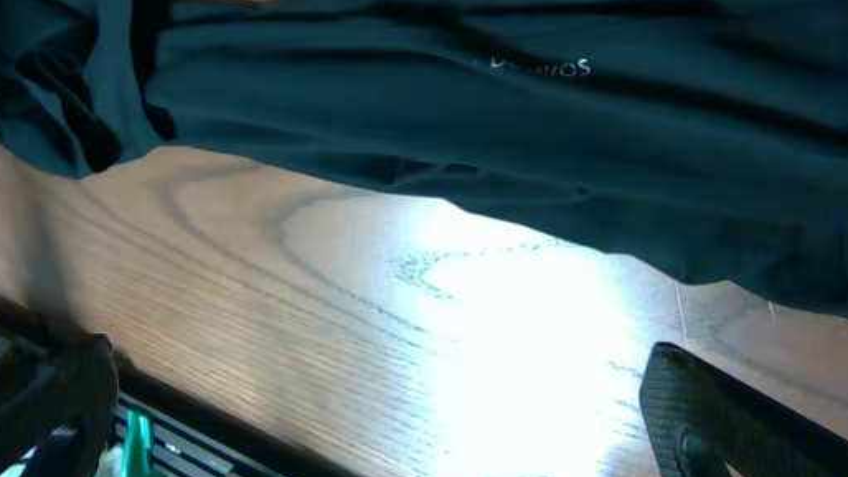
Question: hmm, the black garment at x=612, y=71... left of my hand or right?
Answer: right

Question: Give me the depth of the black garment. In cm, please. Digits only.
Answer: 21.9

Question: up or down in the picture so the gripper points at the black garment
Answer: up

